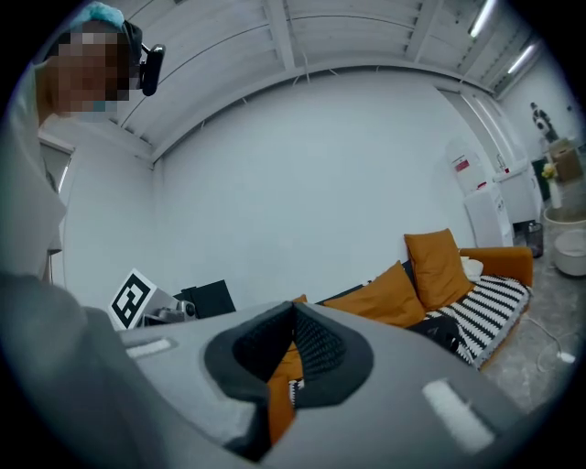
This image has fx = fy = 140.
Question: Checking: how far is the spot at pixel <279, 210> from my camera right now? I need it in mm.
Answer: about 1006 millimeters

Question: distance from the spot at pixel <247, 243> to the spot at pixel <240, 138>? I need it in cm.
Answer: about 101.3 centimeters

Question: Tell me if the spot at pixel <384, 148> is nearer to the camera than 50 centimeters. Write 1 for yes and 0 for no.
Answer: 0

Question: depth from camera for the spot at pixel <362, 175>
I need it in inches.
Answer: about 36.9 inches

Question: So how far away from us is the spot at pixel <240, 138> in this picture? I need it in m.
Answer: about 1.141 meters

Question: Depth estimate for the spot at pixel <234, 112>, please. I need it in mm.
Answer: about 1206 millimeters

